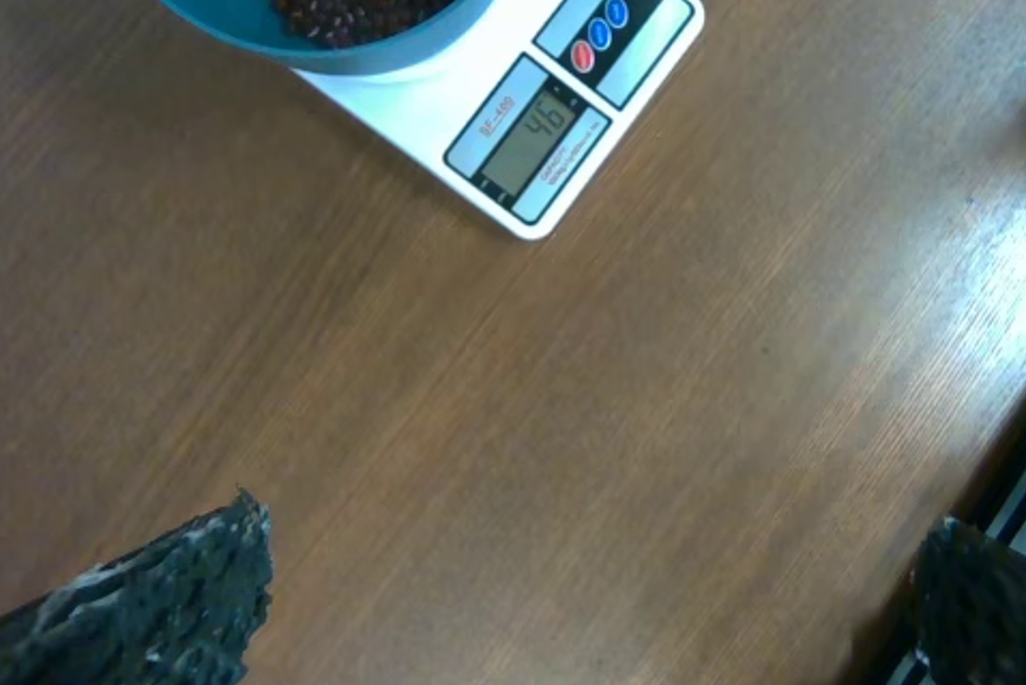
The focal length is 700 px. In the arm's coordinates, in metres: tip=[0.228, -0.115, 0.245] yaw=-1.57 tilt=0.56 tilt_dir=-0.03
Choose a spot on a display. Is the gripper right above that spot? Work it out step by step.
Display: pixel (539, 132)
Where the gripper would land: (593, 424)
Error right in the image: about -0.029 m
Error up in the image: about 0.144 m
Image right, in the arm's axes = (cos(yaw), sin(yaw)) = (cos(-1.57), sin(-1.57)) = (0.001, -1.000)
Image up, in the arm's axes = (-sin(yaw), cos(yaw)) = (1.000, 0.001)
Move = error right * image right + error up * image up = -0.029 * (0.001, -1.000) + 0.144 * (1.000, 0.001) = (0.144, 0.029) m
Target = tip + move = (0.228, -0.115) + (0.144, 0.029) = (0.372, -0.086) m
Distance to move = sqrt(0.144^2 + 0.029^2) = 0.147 m
Lined up (within 0.02 m)? 0.147 >= 0.02, so no
